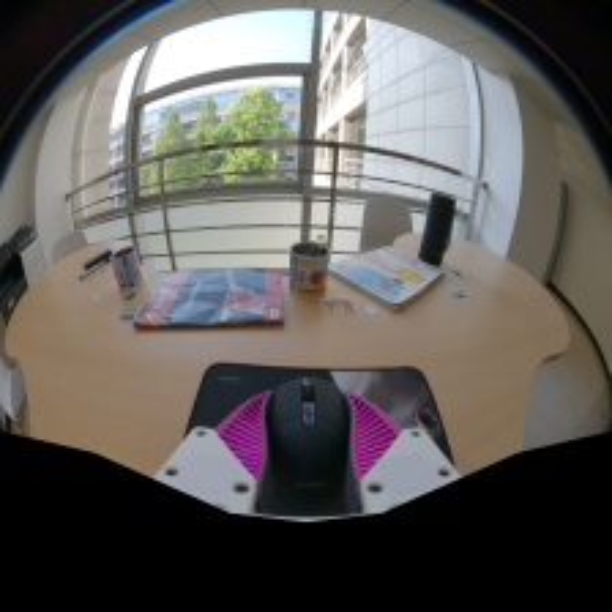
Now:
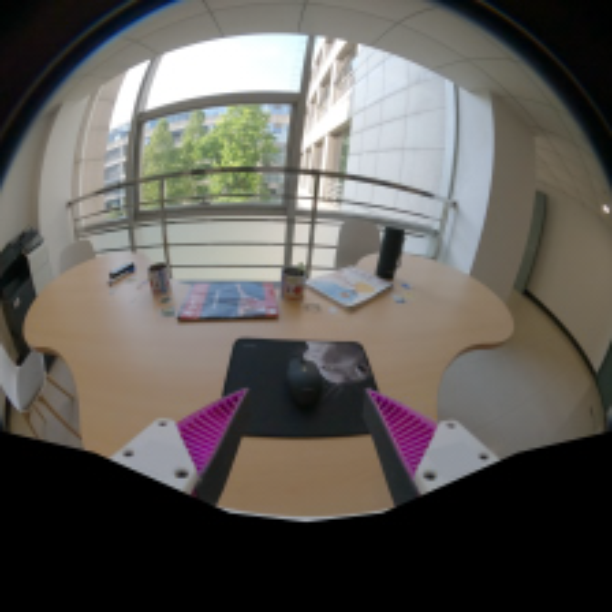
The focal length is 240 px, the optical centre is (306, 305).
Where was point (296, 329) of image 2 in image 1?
[313, 344]
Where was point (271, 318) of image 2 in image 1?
[273, 324]
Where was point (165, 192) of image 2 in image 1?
[165, 175]
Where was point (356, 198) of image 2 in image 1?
[378, 174]
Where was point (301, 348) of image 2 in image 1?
[323, 383]
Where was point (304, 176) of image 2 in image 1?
[321, 149]
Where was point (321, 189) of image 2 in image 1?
[339, 164]
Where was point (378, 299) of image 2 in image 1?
[430, 292]
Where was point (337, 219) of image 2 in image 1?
[359, 198]
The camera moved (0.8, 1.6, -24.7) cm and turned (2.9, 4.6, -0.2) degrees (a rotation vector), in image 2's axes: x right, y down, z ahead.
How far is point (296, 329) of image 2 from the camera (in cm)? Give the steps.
Match in image 1: (313, 344)
Lens distortion: small
With the camera's turn undone = (313, 344) rotated by (-2.9, -4.6, 0.2) degrees = (294, 357)
Disparity in y = 357 − 329 = 28 px
Pixels from centre = 357 − 305 = 52 px
Depth = (focal length × move down − pixels from centre × move ahead) ÷ disparity = (240 × 1.6 − 52 × (-24.7)) ÷ 28 = (384 − (-1284.4)) ÷ 28 = 1668.4 ÷ 28 = 59.6 cm
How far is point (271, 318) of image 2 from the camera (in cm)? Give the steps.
Match in image 1: (273, 324)
Lens distortion: small
With the camera's turn undone = (273, 324) rotated by (-2.9, -4.6, 0.2) degrees = (253, 337)
Disparity in y = 337 − 318 = 19 px
Pixels from centre = 337 − 305 = 32 px
Depth = (focal length × move down − pixels from centre × move ahead) ÷ disparity = (240 × 1.6 − 32 × (-24.7)) ÷ 19 = (384 − (-790.4)) ÷ 19 = 1174.4 ÷ 19 = 61.8 cm
